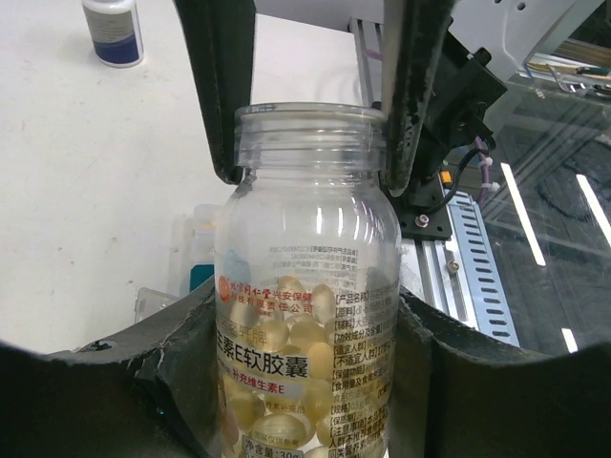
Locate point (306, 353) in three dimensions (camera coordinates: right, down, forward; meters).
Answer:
(0.000, 0.027, 0.084)

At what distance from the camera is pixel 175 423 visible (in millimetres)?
75

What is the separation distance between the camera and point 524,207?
17.19 inches

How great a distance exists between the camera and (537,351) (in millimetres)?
337

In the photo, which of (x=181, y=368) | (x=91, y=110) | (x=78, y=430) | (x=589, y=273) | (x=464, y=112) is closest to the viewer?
(x=78, y=430)

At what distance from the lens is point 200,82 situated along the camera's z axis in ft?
0.290

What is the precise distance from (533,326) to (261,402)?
34.8 cm

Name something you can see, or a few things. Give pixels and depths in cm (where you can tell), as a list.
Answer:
- clear bottle (305, 277)
- white jar (113, 31): 38.3 cm

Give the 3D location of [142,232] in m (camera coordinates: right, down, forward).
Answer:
(-0.139, 0.000, 0.317)

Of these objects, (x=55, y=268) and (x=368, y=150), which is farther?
(x=55, y=268)

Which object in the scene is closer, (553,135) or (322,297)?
(322,297)

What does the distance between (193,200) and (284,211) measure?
278 mm

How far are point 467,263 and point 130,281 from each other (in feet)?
1.019

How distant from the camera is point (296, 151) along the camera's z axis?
86mm

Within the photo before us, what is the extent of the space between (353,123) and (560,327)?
0.377 metres

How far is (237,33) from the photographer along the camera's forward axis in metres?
0.100

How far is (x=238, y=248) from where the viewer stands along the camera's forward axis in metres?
0.090

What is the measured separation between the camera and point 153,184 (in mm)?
345
